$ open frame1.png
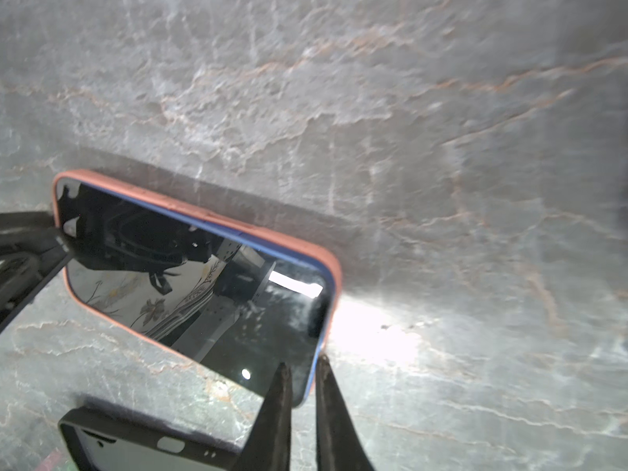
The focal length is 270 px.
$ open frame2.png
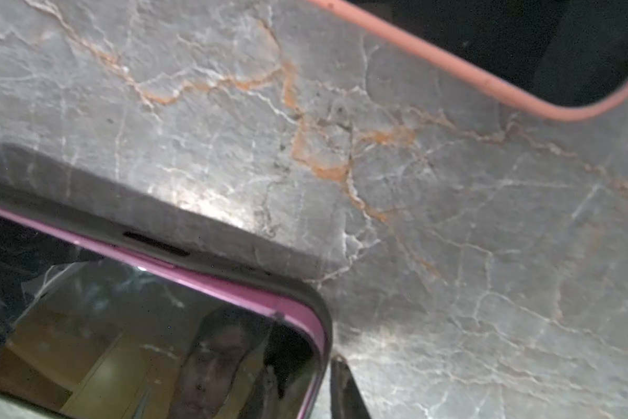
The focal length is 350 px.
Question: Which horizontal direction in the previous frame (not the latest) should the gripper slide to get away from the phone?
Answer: Right

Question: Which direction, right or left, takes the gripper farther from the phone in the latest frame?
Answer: Right

